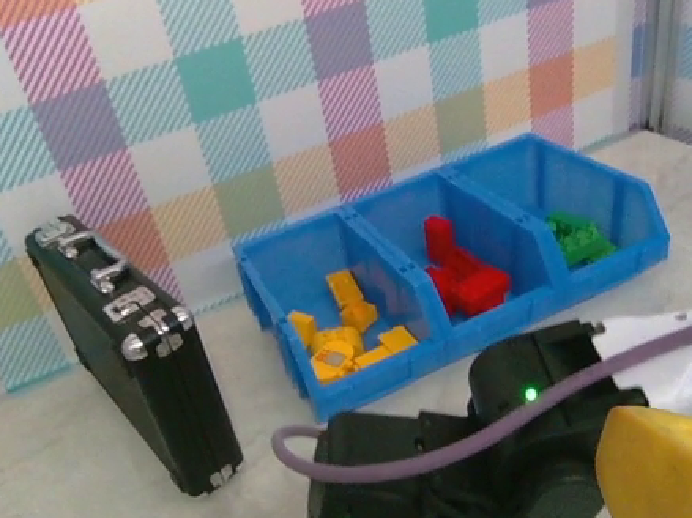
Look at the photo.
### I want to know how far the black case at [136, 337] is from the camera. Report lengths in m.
0.498

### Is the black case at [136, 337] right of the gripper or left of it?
left

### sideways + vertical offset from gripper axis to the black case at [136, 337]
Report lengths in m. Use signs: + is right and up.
[-0.118, -0.239]

